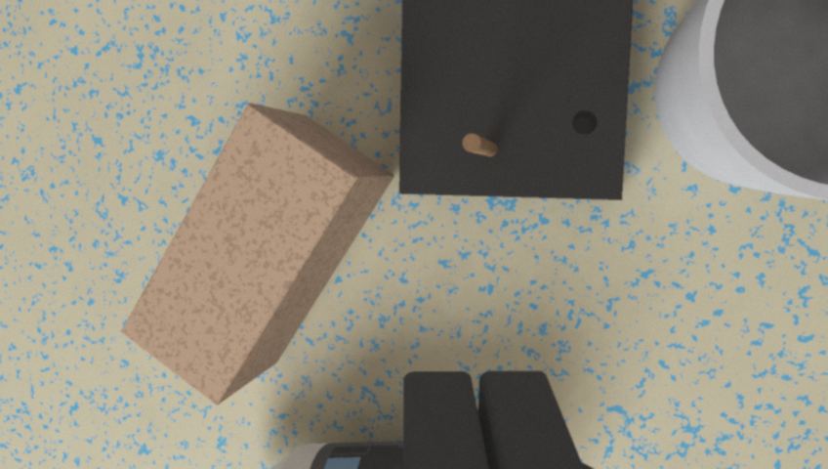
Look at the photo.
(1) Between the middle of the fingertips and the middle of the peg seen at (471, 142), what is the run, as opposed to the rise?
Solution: 50 mm
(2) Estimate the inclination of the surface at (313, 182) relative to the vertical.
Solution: 90°
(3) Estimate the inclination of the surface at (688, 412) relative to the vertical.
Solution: 90°
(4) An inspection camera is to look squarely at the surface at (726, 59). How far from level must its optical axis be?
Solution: 90°
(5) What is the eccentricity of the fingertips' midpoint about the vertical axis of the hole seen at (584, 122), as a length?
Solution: 62 mm
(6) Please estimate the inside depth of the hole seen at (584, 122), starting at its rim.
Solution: 9 mm
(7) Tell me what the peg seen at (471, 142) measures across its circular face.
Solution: 6 mm
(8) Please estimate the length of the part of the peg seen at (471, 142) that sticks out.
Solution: 63 mm
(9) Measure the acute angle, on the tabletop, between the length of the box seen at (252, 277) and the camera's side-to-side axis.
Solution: 57°
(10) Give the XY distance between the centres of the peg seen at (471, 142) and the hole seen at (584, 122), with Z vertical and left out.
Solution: 39 mm
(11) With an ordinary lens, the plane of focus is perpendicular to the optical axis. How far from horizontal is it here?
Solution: 14°
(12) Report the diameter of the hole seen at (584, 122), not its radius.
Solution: 10 mm
